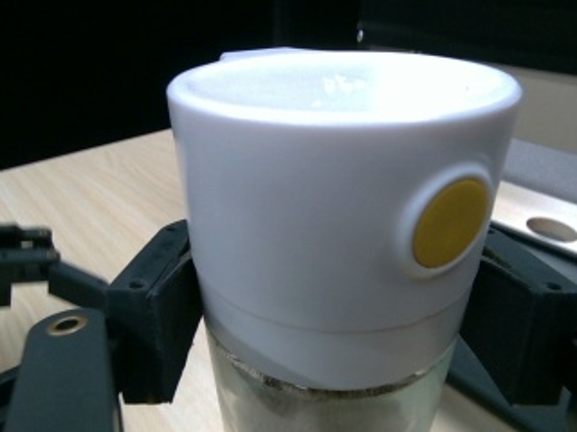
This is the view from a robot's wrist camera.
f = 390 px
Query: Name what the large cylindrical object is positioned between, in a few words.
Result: the black gripper fingers
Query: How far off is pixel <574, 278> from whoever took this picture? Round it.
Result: 31 cm
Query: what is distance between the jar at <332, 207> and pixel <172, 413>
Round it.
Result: 22 cm
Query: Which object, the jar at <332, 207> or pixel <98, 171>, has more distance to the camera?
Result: pixel <98, 171>
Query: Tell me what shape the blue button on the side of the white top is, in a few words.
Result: It's yellow, not blue, and round.
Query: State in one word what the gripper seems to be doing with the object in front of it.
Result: grasping
